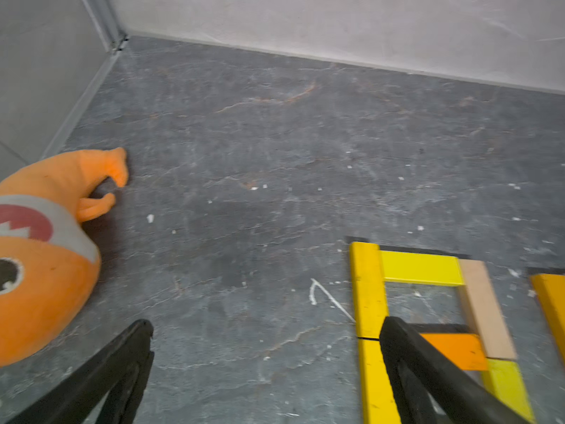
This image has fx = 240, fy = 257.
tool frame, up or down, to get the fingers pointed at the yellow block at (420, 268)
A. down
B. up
A
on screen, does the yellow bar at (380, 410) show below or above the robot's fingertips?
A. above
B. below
B
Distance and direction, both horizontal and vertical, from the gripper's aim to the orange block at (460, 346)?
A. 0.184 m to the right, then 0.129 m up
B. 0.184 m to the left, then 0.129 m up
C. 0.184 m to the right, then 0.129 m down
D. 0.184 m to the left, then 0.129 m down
C
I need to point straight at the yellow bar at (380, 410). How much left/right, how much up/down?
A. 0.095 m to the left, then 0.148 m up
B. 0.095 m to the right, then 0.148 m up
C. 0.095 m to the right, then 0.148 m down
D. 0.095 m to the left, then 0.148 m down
C
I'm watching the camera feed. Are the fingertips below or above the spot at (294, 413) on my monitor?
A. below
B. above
B
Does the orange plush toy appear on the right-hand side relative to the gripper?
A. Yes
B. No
B
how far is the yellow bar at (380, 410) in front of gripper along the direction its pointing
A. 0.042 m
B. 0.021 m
A
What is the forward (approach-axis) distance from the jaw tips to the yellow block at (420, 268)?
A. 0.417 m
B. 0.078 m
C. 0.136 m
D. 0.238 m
C
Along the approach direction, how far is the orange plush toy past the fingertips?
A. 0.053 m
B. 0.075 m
B
